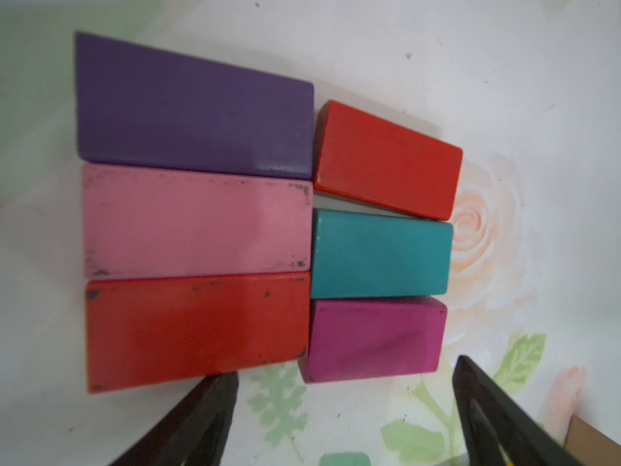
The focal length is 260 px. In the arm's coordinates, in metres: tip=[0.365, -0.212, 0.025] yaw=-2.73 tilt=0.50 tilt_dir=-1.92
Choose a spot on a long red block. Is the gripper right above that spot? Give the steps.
Long red block: at (194, 326)
Where the gripper would land: (345, 367)
Offset right in the image ≈ -0.048 m
Offset up in the image ≈ 0.025 m
Image right, in the arm's axes = (cos(yaw), sin(yaw)) = (cos(-2.73), sin(-2.73)) = (-0.916, -0.400)
Image up, in the arm's axes = (-sin(yaw), cos(yaw)) = (0.400, -0.916)
Move = offset right · image right + offset up · image up = -0.048 · (-0.916, -0.400) + 0.025 · (0.400, -0.916) = (0.054, -0.004) m
New position = tip + move = (0.365, -0.212) + (0.054, -0.004) = (0.419, -0.216) m
Length of the move = √(0.054² + (-0.004)²) = 0.054 m
Lined up (within 0.02 m)? 0.054 ≥ 0.02, so no
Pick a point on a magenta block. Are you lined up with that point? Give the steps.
Magenta block: at (373, 341)
Where the gripper would land: (345, 367)
Offset right in the image ≈ 0.012 m
Offset up in the image ≈ 0.007 m
Image right, in the arm's axes = (cos(yaw), sin(yaw)) = (cos(-2.73), sin(-2.73)) = (-0.916, -0.400)
Image up, in the arm's axes = (-sin(yaw), cos(yaw)) = (0.400, -0.916)
Move = offset right · image right + offset up · image up = 0.012 · (-0.916, -0.400) + 0.007 · (0.400, -0.916) = (-0.008, -0.011) m
New position = tip + move = (0.365, -0.212) + (-0.008, -0.011) = (0.357, -0.223) m
Length of the move = √((-0.008)² + (-0.011)²) = 0.014 m
Lined up (within 0.02 m)? 0.014 < 0.02, so yes
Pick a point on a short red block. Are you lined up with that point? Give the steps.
Short red block: at (387, 161)
Where the gripper would land: (345, 367)
Offset right in the image ≈ 0.017 m
Offset up in the image ≈ 0.072 m
Image right, in the arm's axes = (cos(yaw), sin(yaw)) = (cos(-2.73), sin(-2.73)) = (-0.916, -0.400)
Image up, in the arm's axes = (-sin(yaw), cos(yaw)) = (0.400, -0.916)
Move = offset right · image right + offset up · image up = 0.017 · (-0.916, -0.400) + 0.072 · (0.400, -0.916) = (0.013, -0.073) m
New position = tip + move = (0.365, -0.212) + (0.013, -0.073) = (0.378, -0.285) m
Length of the move = √(0.013² + (-0.073)²) = 0.074 m
Lined up (within 0.02 m)? 0.074 ≥ 0.02, so no
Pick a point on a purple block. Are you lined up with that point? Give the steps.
Purple block: at (194, 109)
Where the gripper would land: (345, 367)
Offset right in the image ≈ -0.045 m
Offset up in the image ≈ 0.083 m
Image right, in the arm's axes = (cos(yaw), sin(yaw)) = (cos(-2.73), sin(-2.73)) = (-0.916, -0.400)
Image up, in the arm's axes = (-sin(yaw), cos(yaw)) = (0.400, -0.916)
Move = offset right · image right + offset up · image up = -0.045 · (-0.916, -0.400) + 0.083 · (0.400, -0.916) = (0.074, -0.058) m
New position = tip + move = (0.365, -0.212) + (0.074, -0.058) = (0.439, -0.270) m
Length of the move = √(0.074² + (-0.058)²) = 0.094 m
Lined up (within 0.02 m)? 0.094 ≥ 0.02, so no
